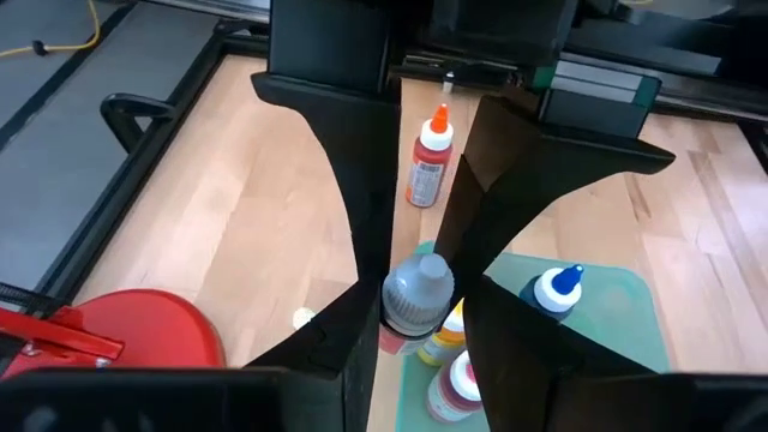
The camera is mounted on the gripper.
Prompt: If the photo were read like a map with north at the top, which of the white cap located at (462, 373) or the blue cap located at (567, 277) would be further north?
Response: The blue cap

Prompt: If someone denied that the taller orange-capped red bottle located at (433, 148) is nearer the camera than the white cap located at (462, 373), would they be wrong or right?
Response: Right

Prompt: Which has less clearance from the photo's top edge, the blue cap located at (567, 277) or the white cap located at (462, 373)?
Response: The blue cap

Prompt: Suppose a person claims the white cap located at (462, 373) is farther from the lens than the taller orange-capped red bottle located at (433, 148). Is that person wrong or right?
Response: Wrong

Prompt: Would pulling the blue cap located at (567, 277) to the left bring it closer to the centre of the photo?
Response: Yes

Prompt: Which side of the frame, right or left, would you cut away to lose the blue cap located at (567, 277) while keeping the taller orange-capped red bottle located at (433, 148)?
Response: Right

